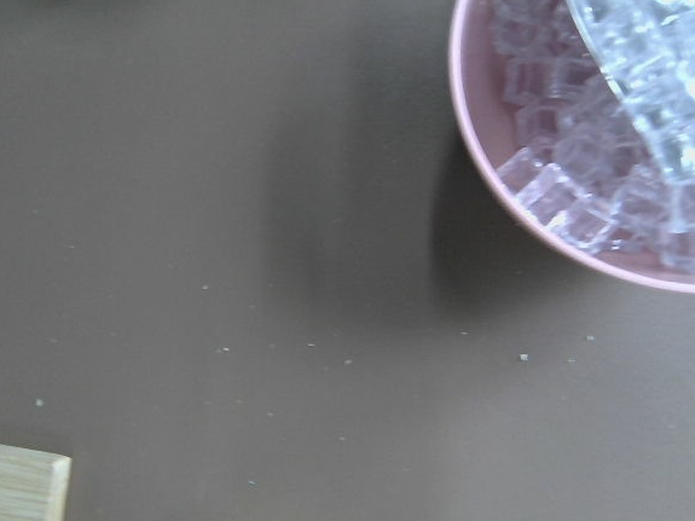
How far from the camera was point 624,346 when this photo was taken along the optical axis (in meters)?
0.306

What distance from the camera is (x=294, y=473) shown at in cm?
32.1

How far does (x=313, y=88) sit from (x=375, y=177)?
68 mm

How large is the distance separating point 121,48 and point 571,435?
359 millimetres

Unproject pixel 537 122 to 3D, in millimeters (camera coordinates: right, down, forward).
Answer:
(101, -74, 298)

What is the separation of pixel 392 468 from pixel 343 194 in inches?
6.30

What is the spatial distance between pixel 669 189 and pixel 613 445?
0.474ft

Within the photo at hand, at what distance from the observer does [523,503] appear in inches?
12.00

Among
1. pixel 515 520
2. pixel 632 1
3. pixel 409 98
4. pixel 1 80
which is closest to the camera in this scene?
pixel 632 1

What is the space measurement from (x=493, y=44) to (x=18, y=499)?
1.208 feet

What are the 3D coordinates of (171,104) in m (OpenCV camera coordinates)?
(-0.112, -0.099, 0.353)

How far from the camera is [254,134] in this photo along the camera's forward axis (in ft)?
1.128

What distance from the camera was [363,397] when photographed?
32.0 cm

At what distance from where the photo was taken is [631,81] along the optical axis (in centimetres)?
23.4

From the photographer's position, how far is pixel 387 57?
13.33 inches

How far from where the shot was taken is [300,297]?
1.084ft

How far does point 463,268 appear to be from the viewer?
0.321 metres

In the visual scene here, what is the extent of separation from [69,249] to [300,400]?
0.174 m

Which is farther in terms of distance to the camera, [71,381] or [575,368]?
[71,381]

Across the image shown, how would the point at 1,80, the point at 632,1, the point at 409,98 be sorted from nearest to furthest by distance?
the point at 632,1, the point at 409,98, the point at 1,80

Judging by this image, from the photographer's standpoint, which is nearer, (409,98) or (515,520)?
(515,520)

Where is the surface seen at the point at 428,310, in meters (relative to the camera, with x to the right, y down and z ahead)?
(0.046, 0.028, 0.321)

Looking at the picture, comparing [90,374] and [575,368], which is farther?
[90,374]
